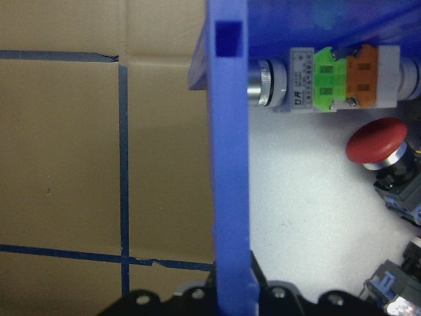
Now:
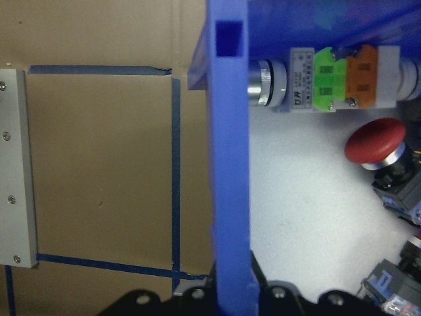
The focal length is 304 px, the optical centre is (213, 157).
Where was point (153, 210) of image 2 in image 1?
[101, 198]
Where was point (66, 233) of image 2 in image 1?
[13, 221]
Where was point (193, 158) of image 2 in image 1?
[140, 145]
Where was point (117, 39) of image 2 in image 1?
[62, 24]
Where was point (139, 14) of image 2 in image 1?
[85, 0]
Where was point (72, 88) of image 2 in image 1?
[16, 73]
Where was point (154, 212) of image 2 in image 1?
[102, 200]
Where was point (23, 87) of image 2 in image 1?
out of view
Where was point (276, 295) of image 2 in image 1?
on the gripper
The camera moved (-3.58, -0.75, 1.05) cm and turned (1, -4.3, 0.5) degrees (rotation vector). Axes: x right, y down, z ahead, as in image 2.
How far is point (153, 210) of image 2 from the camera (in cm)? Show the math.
Same point in image 1: (101, 198)
Lens distortion: small
With the camera's turn undone = (101, 198) rotated by (-1, 4.3, -0.5) degrees = (126, 203)
Parallax in x = 126 - 153 = -27 px
Pixels from centre = 126 - 213 = -87 px
Depth = (focal length * move right - pixels from centre * move ahead) / parallax = (304 * (-3.58) - (-87) * 1.05) / (-27) = (-1088.32 - (-91.35)) / (-27) = -996.97 / (-27) = 36.9 cm
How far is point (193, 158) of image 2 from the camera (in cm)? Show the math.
Same point in image 1: (140, 145)
Lens distortion: small
With the camera's turn undone = (140, 145) rotated by (-1, 4.3, -0.5) degrees = (164, 151)
Parallax in x = 164 - 193 = -29 px
Pixels from centre = 164 - 213 = -49 px
Depth = (focal length * move right - pixels from centre * move ahead) / parallax = (304 * (-3.58) - (-49) * 1.05) / (-29) = (-1088.32 - (-51.45)) / (-29) = -1036.87 / (-29) = 35.8 cm
